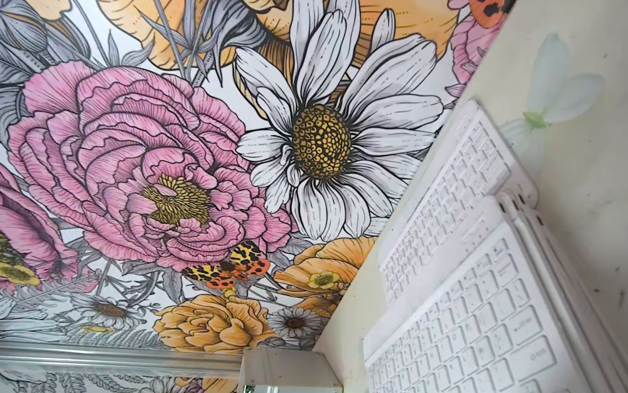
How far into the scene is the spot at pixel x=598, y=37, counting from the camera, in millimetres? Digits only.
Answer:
219
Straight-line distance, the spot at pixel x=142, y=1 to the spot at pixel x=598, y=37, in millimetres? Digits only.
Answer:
385
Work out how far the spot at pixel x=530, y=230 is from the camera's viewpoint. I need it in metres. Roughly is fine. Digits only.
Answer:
0.20
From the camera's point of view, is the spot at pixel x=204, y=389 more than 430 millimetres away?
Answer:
yep
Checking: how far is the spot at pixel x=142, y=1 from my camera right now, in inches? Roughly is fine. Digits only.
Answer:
14
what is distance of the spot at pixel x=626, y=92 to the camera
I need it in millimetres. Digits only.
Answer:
191
